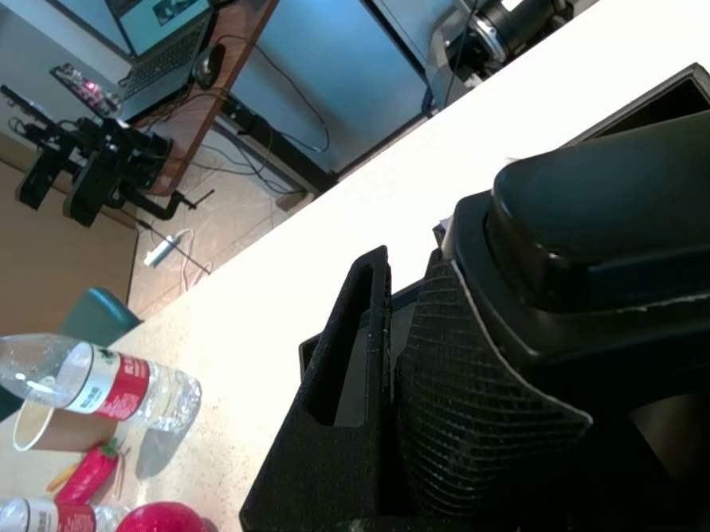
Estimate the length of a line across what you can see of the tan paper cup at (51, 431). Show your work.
Real span ~ 9.8 cm
Edge pixels: (15, 424), (103, 443)
Apparent span = sqrt((103 - 15)**2 + (443 - 424)**2) = 90 px
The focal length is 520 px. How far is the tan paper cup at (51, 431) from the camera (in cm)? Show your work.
Depth = focal length * real span / apparent span = 520 * 9.8 / 90 = 56.6 cm
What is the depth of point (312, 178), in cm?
155.5
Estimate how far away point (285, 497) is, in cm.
7.3
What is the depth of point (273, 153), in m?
1.442
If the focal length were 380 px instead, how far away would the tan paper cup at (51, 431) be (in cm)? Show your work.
Depth = focal length * real span / apparent span = 380 * 9.8 / 90 = 41.4 cm
